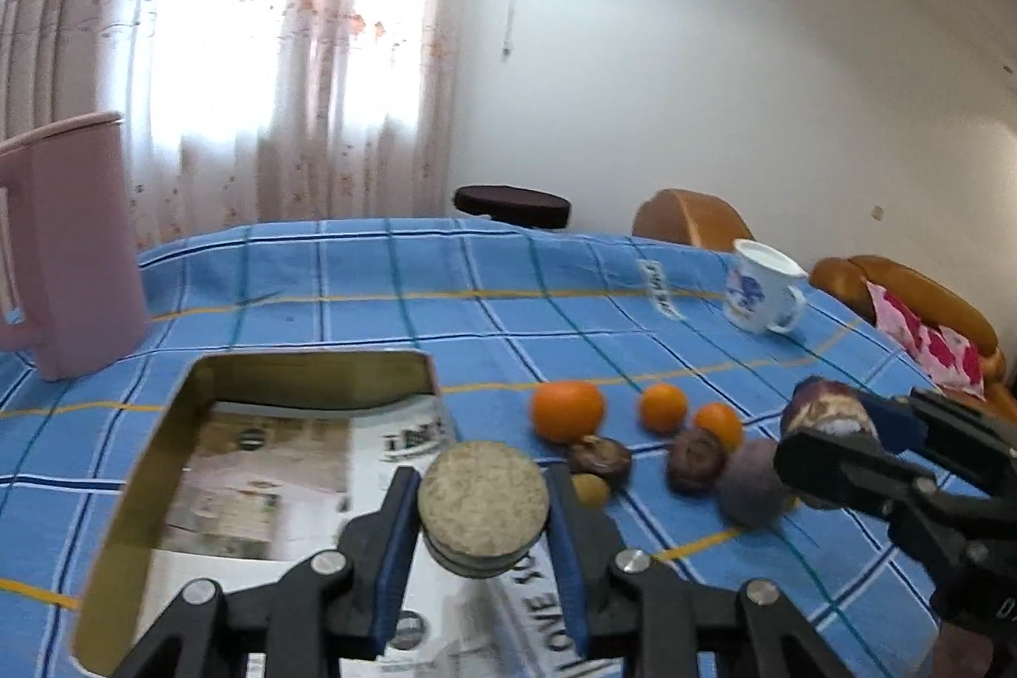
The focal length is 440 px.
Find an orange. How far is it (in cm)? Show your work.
Pixel: (567, 409)
Edges: (567, 381), (567, 443)
Size in pixels = 443 − 381 = 62 px
Physical size ≈ 3.7 cm
Distance from the camera = focal length × physical size / size in pixels = 440 × 3.7 / 62 = 26.3 cm
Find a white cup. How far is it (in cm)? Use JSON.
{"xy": [764, 299], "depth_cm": 44.7}
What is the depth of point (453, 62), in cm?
199.9
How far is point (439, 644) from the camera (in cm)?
14.8
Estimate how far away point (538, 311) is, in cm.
43.1
